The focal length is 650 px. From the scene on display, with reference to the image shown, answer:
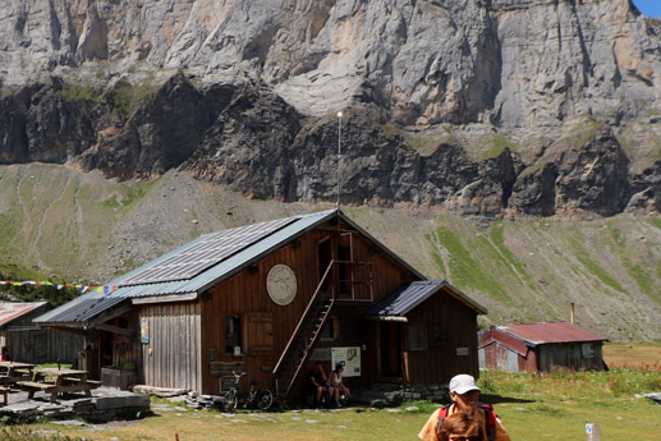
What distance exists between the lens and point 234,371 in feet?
76.0

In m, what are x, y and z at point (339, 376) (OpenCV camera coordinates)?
(0.20, 6.13, 25.38)

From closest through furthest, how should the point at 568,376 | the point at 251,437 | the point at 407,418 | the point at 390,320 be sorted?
the point at 251,437 → the point at 407,418 → the point at 390,320 → the point at 568,376

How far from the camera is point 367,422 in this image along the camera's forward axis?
21.1m

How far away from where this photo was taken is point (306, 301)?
26.4 m

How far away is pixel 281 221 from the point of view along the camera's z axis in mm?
29519

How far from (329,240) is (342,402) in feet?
22.0

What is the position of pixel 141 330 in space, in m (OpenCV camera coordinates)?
(-7.64, 4.46, 24.92)

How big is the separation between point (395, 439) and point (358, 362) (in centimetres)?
953

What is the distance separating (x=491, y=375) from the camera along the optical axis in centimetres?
3797

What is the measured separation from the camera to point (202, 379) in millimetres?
22270

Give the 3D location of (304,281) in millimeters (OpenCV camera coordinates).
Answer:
(-1193, 2570, 26493)

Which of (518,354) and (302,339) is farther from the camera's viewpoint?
(518,354)

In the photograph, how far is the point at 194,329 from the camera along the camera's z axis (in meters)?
22.7

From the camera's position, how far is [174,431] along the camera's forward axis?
16858 millimetres

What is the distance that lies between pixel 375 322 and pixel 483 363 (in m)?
19.4

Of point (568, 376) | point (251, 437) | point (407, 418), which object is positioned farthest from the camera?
point (568, 376)

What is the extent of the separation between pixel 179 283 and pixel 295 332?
4.83m

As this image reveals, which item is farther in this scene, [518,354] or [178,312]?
[518,354]

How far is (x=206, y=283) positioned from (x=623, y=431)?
1347 centimetres

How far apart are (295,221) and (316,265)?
2.00 meters

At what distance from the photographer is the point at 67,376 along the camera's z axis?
60.1ft
